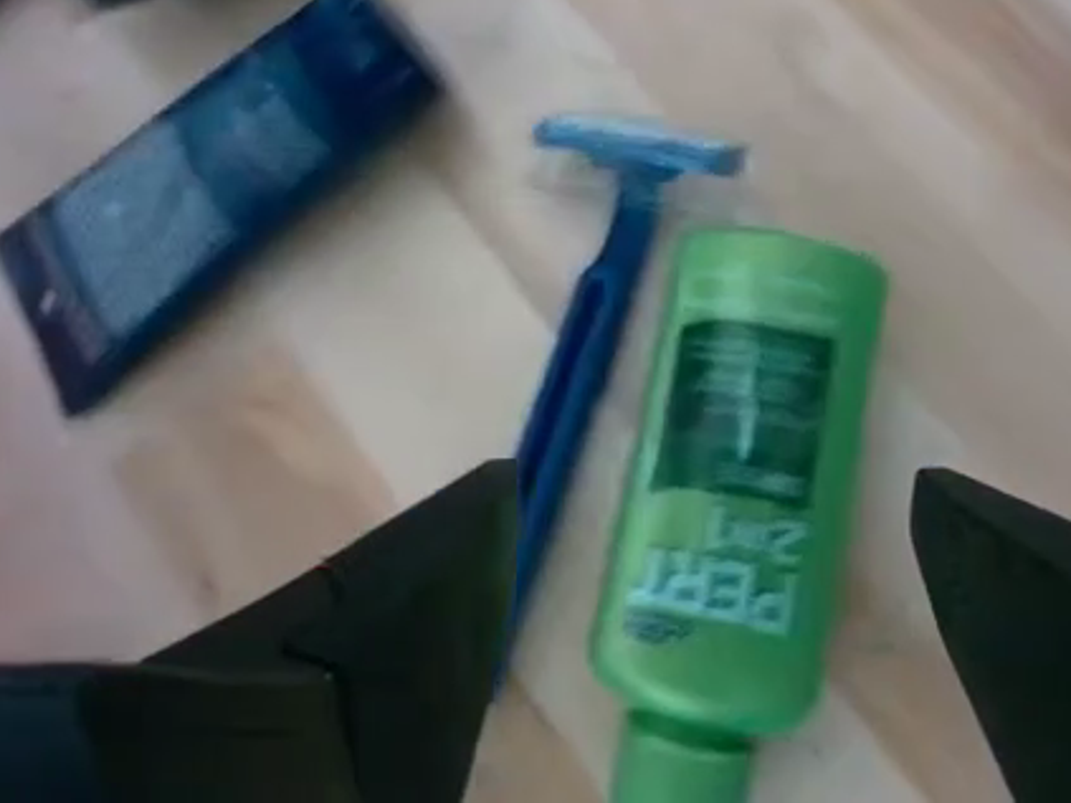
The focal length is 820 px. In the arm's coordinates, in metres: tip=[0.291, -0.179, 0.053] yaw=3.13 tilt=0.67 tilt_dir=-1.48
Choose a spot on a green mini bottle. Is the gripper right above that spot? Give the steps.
Green mini bottle: at (738, 487)
Going straight down, the gripper lands at: (719, 517)
Gap right in the picture ≈ 0.003 m
Gap up in the picture ≈ 0.005 m
Picture right, in the arm's axes = (cos(yaw), sin(yaw)) = (cos(3.13), sin(3.13)) = (-1.000, 0.012)
Picture up, in the arm's axes = (-sin(yaw), cos(yaw)) = (-0.012, -1.000)
Move = gap right × picture right + gap up × picture up = 0.003 × (-1.000, 0.012) + 0.005 × (-0.012, -1.000) = (-0.003, -0.005) m
Target = tip + move = (0.291, -0.179) + (-0.003, -0.005) = (0.288, -0.184) m
Length of the move = √((-0.003)² + (-0.005)²) = 0.006 m
Lined up (within 0.02 m)? 0.006 < 0.02, so yes
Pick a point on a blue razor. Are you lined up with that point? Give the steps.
Blue razor: at (591, 348)
Going straight down, the gripper lands at: (719, 517)
Gap right in the picture ≈ -0.023 m
Gap up in the picture ≈ 0.035 m
Picture right, in the arm's axes = (cos(yaw), sin(yaw)) = (cos(3.13), sin(3.13)) = (-1.000, 0.012)
Picture up, in the arm's axes = (-sin(yaw), cos(yaw)) = (-0.012, -1.000)
Move = gap right × picture right + gap up × picture up = -0.023 × (-1.000, 0.012) + 0.035 × (-0.012, -1.000) = (0.023, -0.035) m
Target = tip + move = (0.291, -0.179) + (0.023, -0.035) = (0.314, -0.214) m
Length of the move = √(0.023² + (-0.035)²) = 0.042 m
Lined up (within 0.02 m)? 0.042 ≥ 0.02, so no
